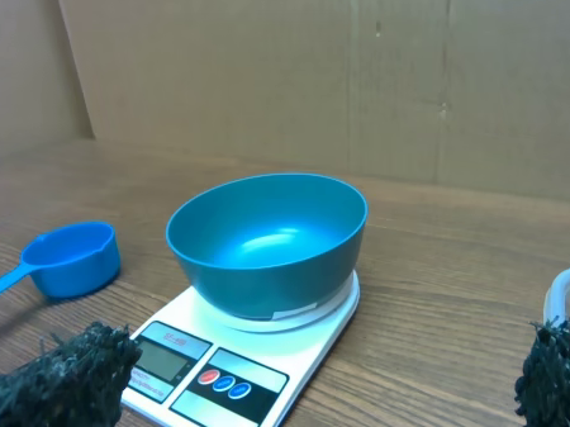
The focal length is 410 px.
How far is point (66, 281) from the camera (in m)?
0.403
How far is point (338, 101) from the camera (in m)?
0.659
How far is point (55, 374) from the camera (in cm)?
6.9
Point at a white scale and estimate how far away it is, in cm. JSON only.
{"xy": [224, 369], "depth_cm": 30.2}
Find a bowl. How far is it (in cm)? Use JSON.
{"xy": [264, 235], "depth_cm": 42.1}
